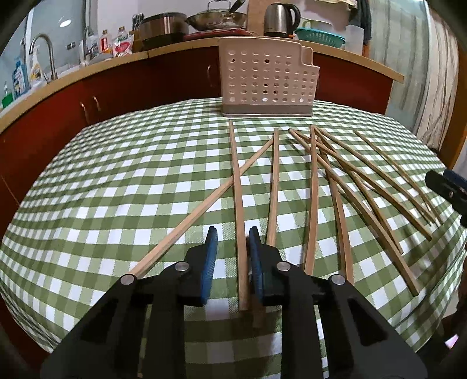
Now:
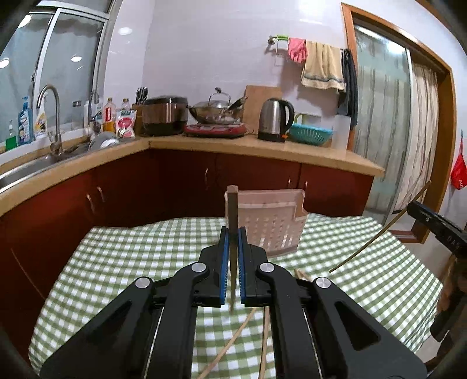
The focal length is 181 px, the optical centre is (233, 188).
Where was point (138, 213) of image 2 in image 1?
hidden
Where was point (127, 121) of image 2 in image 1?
[125, 45]
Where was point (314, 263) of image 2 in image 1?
[334, 128]
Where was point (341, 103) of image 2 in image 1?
[353, 19]
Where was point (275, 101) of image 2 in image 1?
[279, 5]
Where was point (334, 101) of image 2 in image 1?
[345, 17]
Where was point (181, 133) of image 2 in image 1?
[180, 41]
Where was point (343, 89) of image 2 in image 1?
[354, 5]
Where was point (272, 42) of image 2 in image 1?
out of view
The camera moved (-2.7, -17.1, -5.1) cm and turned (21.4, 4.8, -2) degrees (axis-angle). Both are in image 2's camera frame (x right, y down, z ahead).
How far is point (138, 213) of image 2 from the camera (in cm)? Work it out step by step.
Same point in image 1: hidden, so can't triangulate
Estimated depth ≈ 79.4 cm
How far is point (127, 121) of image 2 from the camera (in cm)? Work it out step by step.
Same point in image 1: (125, 45)
Lens distortion: too large to triangulate
Estimated depth ≈ 91.5 cm
